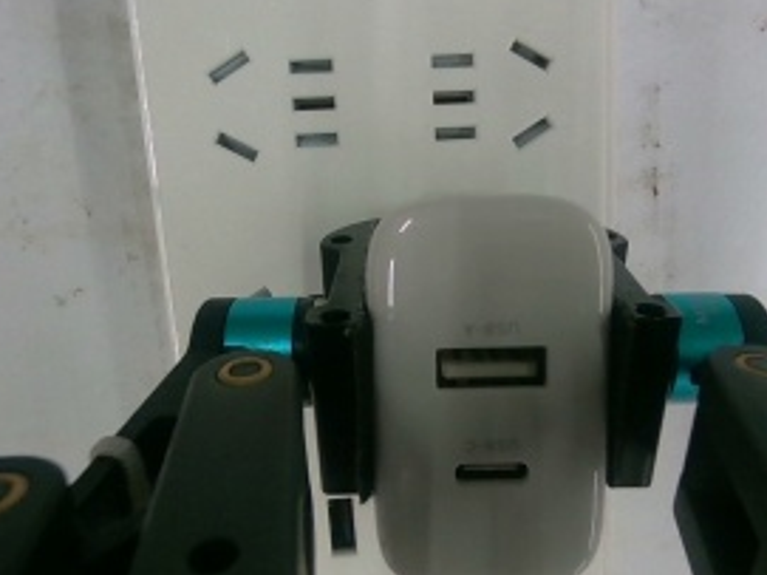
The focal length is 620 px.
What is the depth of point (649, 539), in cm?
16.5
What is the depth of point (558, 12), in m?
0.110
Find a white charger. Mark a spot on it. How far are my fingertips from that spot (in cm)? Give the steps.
Where the fingertips would meet: at (466, 344), depth ≈ 11.2 cm
White charger: at (488, 281), depth ≈ 8.7 cm
Forward = object depth - fingertip depth = 8.7 - 11.2 = -2.5 cm
Right of the fingertips ≈ 0.1 cm
Down from the fingertips ≈ -1.0 cm
Distance = √(forward² + right² + down²) = √((-2.5)² + 0.1² + (-1.0)²) = 2.7 cm
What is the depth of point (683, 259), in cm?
15.1
